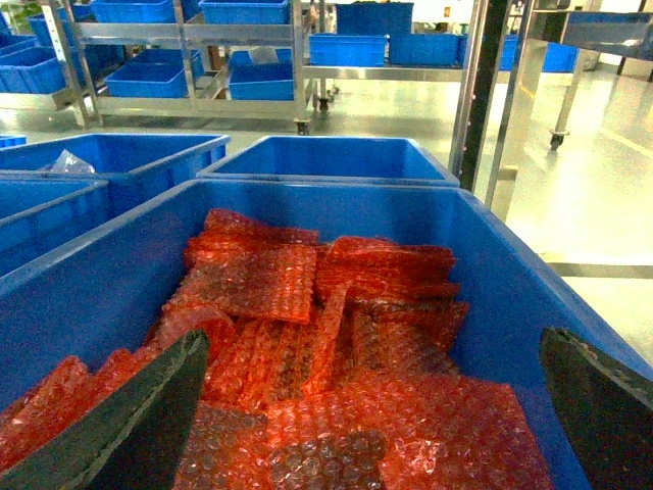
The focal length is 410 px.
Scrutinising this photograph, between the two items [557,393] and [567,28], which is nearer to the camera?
[557,393]

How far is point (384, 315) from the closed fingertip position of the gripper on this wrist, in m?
0.308

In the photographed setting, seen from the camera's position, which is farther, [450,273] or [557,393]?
[450,273]

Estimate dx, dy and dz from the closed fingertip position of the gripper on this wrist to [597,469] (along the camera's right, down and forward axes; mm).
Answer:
(44, 21, -19)

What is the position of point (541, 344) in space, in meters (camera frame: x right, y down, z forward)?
(0.052, 0.023, 0.101)

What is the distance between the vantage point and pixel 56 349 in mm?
267

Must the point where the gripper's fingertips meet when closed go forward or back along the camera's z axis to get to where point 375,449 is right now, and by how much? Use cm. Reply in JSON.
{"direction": "forward", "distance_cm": 11.7}

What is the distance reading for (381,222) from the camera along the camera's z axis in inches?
20.57

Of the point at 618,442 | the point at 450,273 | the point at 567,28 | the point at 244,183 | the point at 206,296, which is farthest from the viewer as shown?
the point at 567,28

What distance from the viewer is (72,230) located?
44.9 cm

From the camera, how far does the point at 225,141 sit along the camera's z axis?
93.2cm

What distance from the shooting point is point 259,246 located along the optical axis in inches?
18.23

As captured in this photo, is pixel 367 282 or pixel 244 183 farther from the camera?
pixel 244 183

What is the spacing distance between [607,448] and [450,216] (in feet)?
1.433

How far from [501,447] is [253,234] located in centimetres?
34.5

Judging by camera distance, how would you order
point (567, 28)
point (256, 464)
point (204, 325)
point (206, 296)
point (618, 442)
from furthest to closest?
point (567, 28) → point (206, 296) → point (204, 325) → point (256, 464) → point (618, 442)

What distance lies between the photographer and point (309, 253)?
44.2 centimetres

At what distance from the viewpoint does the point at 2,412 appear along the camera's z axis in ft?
0.741

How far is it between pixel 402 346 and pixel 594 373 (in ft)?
0.945

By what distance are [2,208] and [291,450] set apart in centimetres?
54.4

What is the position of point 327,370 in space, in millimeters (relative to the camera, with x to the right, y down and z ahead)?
(-5, 82, 289)

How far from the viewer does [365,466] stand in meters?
0.212

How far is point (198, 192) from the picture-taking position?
0.496 metres

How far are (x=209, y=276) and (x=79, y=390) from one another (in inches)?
7.47

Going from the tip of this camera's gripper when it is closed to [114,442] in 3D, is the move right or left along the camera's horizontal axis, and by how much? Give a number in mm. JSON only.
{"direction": "left", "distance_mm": 44}

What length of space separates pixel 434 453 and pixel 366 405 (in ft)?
0.159

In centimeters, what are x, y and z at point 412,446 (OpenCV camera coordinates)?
(4.1, 10.1, 21.4)
